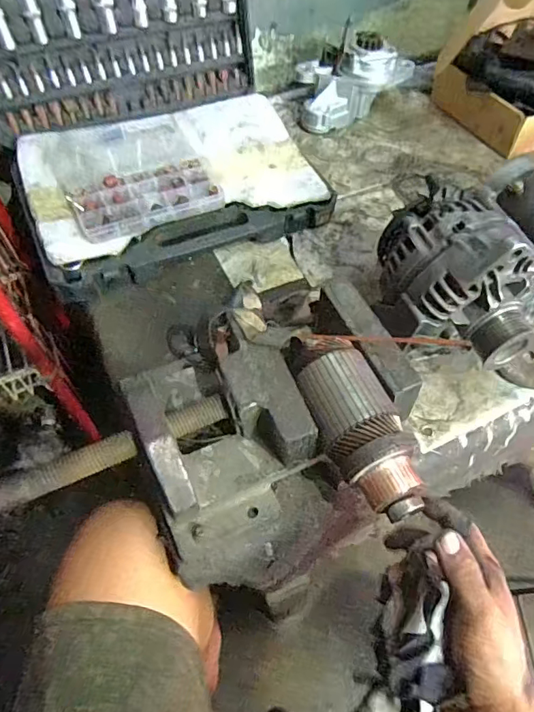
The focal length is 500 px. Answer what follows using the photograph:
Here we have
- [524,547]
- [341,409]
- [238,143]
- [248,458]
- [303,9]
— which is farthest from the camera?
[524,547]

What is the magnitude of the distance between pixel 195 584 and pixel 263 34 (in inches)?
33.70

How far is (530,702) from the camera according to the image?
32.1cm

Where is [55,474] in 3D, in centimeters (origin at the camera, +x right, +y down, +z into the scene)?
(-17.1, 9.8, 42.0)

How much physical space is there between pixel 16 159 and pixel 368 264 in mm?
479

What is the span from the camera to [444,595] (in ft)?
1.146

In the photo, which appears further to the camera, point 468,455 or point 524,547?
point 524,547

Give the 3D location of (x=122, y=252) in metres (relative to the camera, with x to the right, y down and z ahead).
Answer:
(-0.168, -0.121, 0.615)

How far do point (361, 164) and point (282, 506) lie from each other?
22.35 inches

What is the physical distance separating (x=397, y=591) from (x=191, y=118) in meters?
0.680

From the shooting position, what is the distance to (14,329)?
658 mm

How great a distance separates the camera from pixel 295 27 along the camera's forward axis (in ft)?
2.880

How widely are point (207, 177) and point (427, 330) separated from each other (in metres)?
0.358

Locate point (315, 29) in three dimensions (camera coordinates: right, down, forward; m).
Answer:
(0.090, -0.563, 0.885)

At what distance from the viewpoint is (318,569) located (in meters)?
0.911

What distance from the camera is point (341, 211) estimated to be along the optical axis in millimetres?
714

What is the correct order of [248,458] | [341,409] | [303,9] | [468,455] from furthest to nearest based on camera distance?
[303,9] > [468,455] > [248,458] > [341,409]

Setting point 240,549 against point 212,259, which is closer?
point 240,549

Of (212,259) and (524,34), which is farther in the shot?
(524,34)

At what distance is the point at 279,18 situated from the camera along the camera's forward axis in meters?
0.857

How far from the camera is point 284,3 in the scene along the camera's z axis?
0.841 metres

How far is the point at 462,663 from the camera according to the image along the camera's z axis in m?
0.338

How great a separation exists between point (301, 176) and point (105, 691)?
2.021 feet
